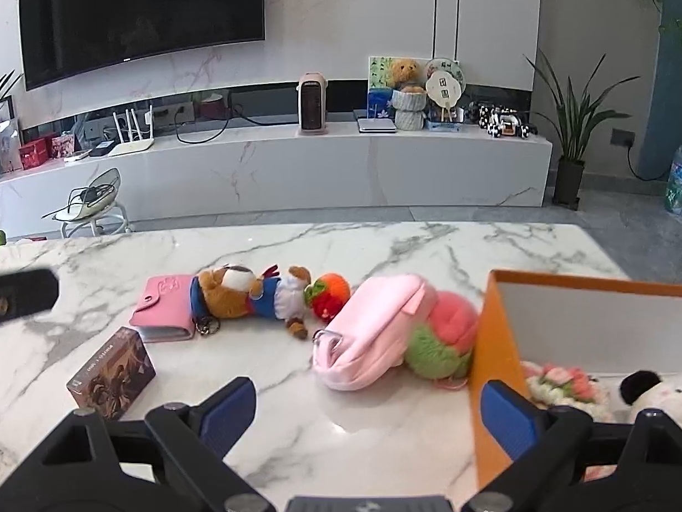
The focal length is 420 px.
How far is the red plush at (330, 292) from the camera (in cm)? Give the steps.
Actual size ≈ 5.0 cm
Endpoints: (312, 311), (344, 278)
Size in pixels = √((344 - 312)² + (311 - 278)²) = 46 px
Depth = focal length · actual size / size in pixels = 420 · 5.0 / 46 = 45.7 cm
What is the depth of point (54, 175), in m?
1.442
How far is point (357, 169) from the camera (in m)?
1.614
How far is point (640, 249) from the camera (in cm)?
151.1
